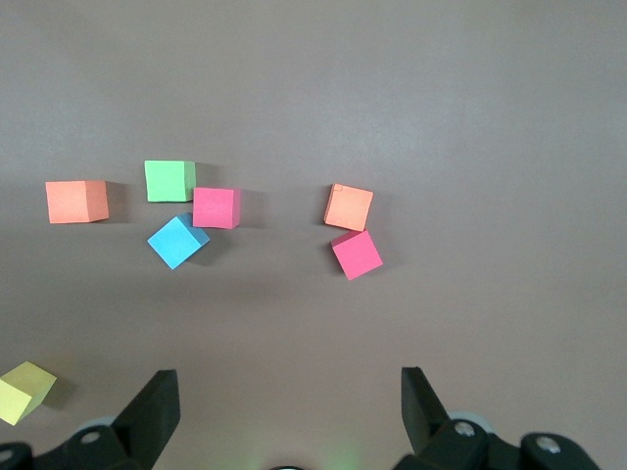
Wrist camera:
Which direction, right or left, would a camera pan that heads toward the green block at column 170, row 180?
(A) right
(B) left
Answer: (B)
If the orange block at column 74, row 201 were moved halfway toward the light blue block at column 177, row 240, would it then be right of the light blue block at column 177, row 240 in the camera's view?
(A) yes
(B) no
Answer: (B)
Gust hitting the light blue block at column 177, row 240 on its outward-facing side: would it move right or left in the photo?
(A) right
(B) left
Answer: (A)
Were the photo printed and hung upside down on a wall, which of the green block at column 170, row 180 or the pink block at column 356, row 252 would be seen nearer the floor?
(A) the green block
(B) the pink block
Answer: (A)
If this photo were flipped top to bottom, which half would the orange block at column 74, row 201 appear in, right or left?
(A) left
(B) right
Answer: (A)
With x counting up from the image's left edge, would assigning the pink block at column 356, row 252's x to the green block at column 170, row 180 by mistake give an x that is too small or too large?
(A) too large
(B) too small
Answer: (A)
